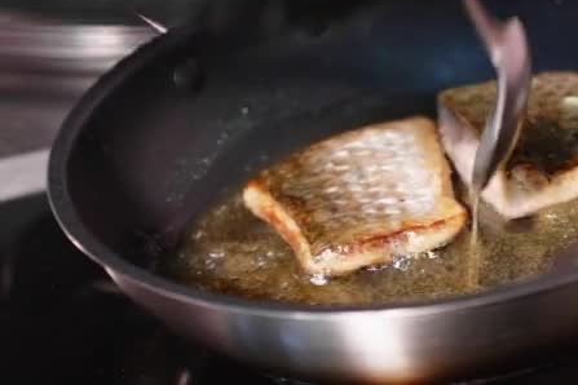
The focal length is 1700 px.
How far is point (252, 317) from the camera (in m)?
0.56
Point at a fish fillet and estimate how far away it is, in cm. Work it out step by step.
Position in the image: (360, 197)
Edge pixels: (256, 215), (450, 181)
Size in the image = sqrt((450 - 256)^2 + (215 - 181)^2) = 197 px
Physical size ≈ 8.0 cm
Depth = focal length * physical size / size in the image = 1700 * 8.0 / 197 = 69.0 cm
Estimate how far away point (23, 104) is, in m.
0.89
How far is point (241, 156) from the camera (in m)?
0.76
